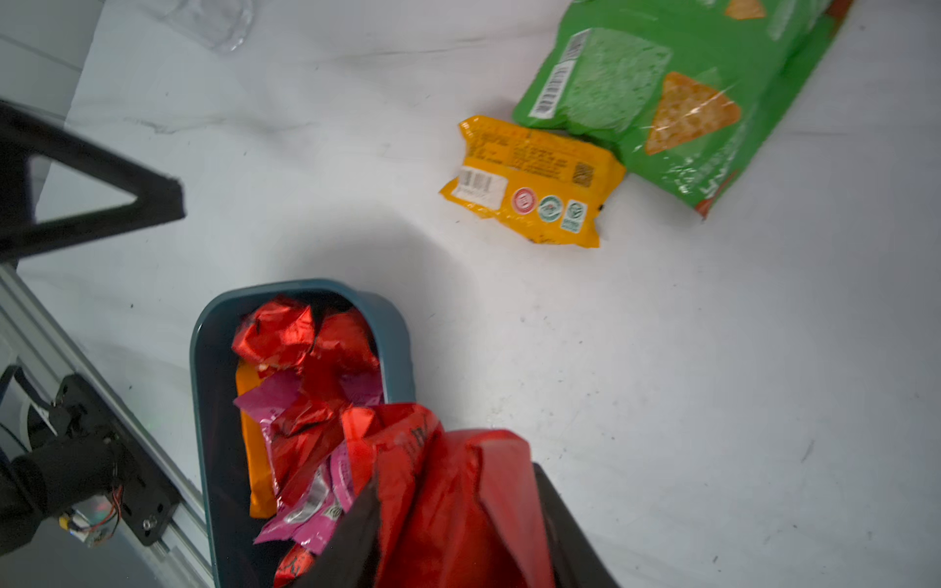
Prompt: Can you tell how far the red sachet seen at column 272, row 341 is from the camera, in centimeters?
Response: 23.3 cm

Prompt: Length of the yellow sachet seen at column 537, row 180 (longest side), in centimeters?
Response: 9.2 cm

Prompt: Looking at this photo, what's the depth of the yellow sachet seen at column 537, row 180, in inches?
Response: 8.1 in

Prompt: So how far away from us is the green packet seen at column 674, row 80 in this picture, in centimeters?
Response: 17.5 cm

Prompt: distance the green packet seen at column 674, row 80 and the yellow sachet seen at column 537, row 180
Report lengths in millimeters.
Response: 83 mm

